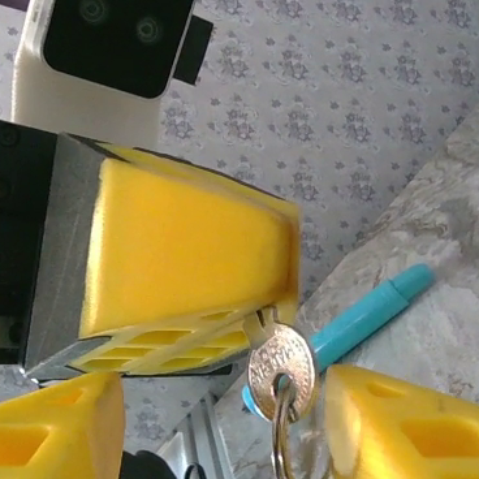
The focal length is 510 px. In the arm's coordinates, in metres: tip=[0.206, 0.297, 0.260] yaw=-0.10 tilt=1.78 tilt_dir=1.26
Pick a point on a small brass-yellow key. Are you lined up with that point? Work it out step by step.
Small brass-yellow key: at (280, 369)
Where the gripper would land, going straight down: (225, 393)
Error right in the image ≈ 0.013 m
Error up in the image ≈ -0.008 m (measured in the arm's xy plane; from this camera angle, the point appears above the landing spot)
Image right, in the arm's axes = (cos(yaw), sin(yaw)) = (cos(-0.10), sin(-0.10)) = (0.995, -0.100)
Image up, in the arm's axes = (-sin(yaw), cos(yaw)) = (0.100, 0.995)
Move = error right × image right + error up × image up = 0.013 × (0.995, -0.100) + (-0.008) × (0.100, 0.995) = (0.012, -0.009) m
Goal = tip + move = (0.206, 0.297) + (0.012, -0.009) = (0.218, 0.288) m
Length of the move = √(0.012² + (-0.009)²) = 0.015 m
Lined up (within 0.02 m)? 0.015 < 0.02, so yes
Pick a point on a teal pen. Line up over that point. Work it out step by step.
Teal pen: at (363, 318)
Where the gripper would land, going straight down: (225, 393)
Error right in the image ≈ -0.004 m
Error up in the image ≈ 0.380 m
Image right, in the arm's axes = (cos(yaw), sin(yaw)) = (cos(-0.10), sin(-0.10)) = (0.995, -0.100)
Image up, in the arm's axes = (-sin(yaw), cos(yaw)) = (0.100, 0.995)
Move = error right × image right + error up × image up = -0.004 × (0.995, -0.100) + 0.380 × (0.100, 0.995) = (0.034, 0.379) m
Goal = tip + move = (0.206, 0.297) + (0.034, 0.379) = (0.240, 0.676) m
Length of the move = √(0.034² + 0.379²) = 0.381 m
Lined up before the move (within 0.02 m)? 0.381 ≥ 0.02, so no
